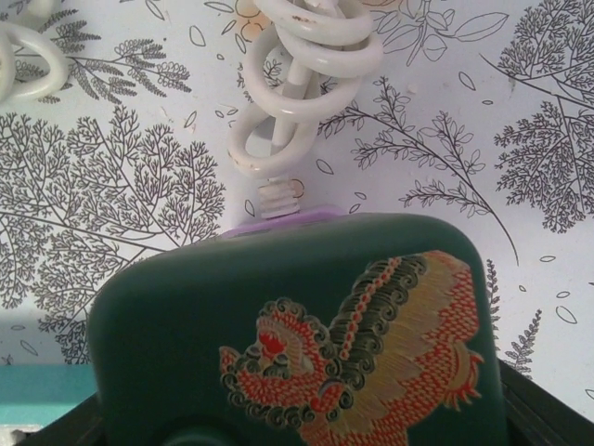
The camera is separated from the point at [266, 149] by 157 millimeters.
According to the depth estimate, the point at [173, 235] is 162 millimeters from the camera.
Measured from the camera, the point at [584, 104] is 145 millimeters away.
